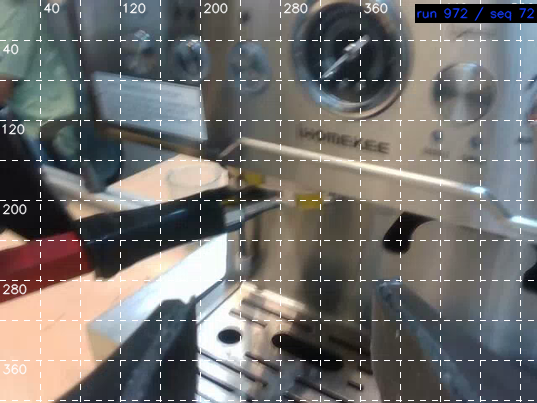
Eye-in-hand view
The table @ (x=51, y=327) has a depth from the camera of nineteen inches.
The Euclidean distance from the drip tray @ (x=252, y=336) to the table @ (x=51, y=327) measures eight inches.
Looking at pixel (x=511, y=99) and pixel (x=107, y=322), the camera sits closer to pixel (x=511, y=99).
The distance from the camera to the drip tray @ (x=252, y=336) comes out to fifteen inches.
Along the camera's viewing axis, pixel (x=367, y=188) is eight inches out.
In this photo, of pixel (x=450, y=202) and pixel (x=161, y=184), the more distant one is pixel (x=161, y=184).
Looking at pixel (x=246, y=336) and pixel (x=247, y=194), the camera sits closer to pixel (x=247, y=194).
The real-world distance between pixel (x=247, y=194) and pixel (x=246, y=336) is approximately five inches.
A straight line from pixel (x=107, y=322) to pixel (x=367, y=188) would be eleven inches long.
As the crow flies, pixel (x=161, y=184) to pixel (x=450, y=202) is twenty-four inches.
